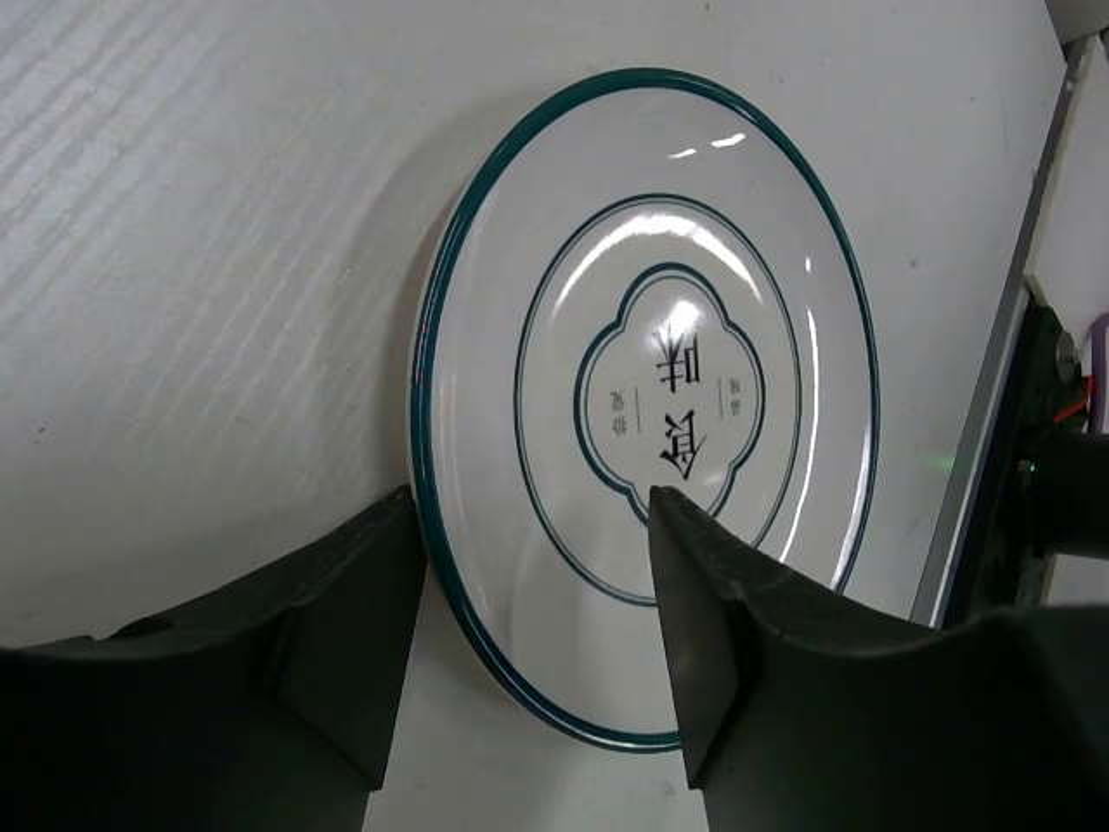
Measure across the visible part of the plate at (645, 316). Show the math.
True span ≈ 17.7 cm
Edge pixels: (643, 70), (643, 751)
Apparent span = 751 - 70 = 681 px
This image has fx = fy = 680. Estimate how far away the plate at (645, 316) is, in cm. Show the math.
Depth = focal length × true span / apparent span = 680 × 17.7 / 681 = 17.7 cm
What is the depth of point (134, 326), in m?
0.115
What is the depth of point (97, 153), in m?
0.110
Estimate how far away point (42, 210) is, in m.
0.106
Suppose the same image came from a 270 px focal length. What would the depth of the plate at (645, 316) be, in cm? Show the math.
Depth = focal length × true span / apparent span = 270 × 17.7 / 681 = 7.0 cm
